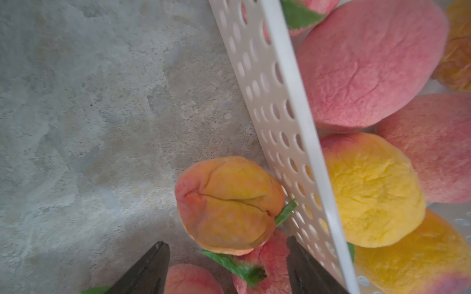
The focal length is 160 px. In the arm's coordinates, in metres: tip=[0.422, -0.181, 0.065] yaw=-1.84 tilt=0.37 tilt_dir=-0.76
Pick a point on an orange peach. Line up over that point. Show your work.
Orange peach: pixel (189, 279)
Going straight down, the gripper lands at: (230, 245)
Gap right in the image ≈ -0.025 m
Gap up in the image ≈ -0.036 m
Image right, in the arm's axes = (cos(yaw), sin(yaw)) = (cos(-1.84), sin(-1.84)) = (-0.266, -0.964)
Image up, in the arm's axes = (-sin(yaw), cos(yaw)) = (0.964, -0.266)
Move = gap right · image right + gap up · image up = -0.025 · (-0.266, -0.964) + (-0.036) · (0.964, -0.266) = (-0.028, 0.034) m
Goal = tip + move = (0.422, -0.181) + (-0.028, 0.034) = (0.394, -0.147) m
Length of the move = √((-0.028)² + 0.034²) = 0.044 m
Already lined up (within 0.02 m)? 0.044 ≥ 0.02, so no
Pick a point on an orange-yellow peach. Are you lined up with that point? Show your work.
Orange-yellow peach: pixel (229, 196)
Going straight down, the gripper lands at: (230, 245)
Gap right in the image ≈ 0.001 m
Gap up in the image ≈ 0.028 m
Image right, in the arm's axes = (cos(yaw), sin(yaw)) = (cos(-1.84), sin(-1.84)) = (-0.266, -0.964)
Image up, in the arm's axes = (-sin(yaw), cos(yaw)) = (0.964, -0.266)
Move = gap right · image right + gap up · image up = 0.001 · (-0.266, -0.964) + 0.028 · (0.964, -0.266) = (0.027, -0.008) m
Goal = tip + move = (0.422, -0.181) + (0.027, -0.008) = (0.449, -0.189) m
Length of the move = √(0.027² + (-0.008)²) = 0.028 m
Lined up (within 0.02 m)? 0.028 ≥ 0.02, so no
